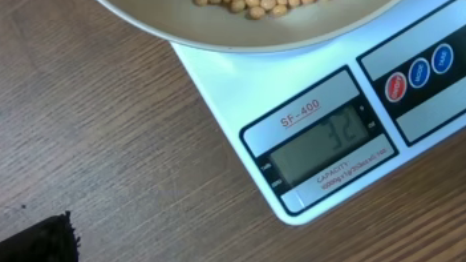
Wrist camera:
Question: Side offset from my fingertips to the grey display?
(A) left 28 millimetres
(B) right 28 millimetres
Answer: (B) right 28 millimetres

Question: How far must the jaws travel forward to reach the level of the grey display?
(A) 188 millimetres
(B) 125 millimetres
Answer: (B) 125 millimetres

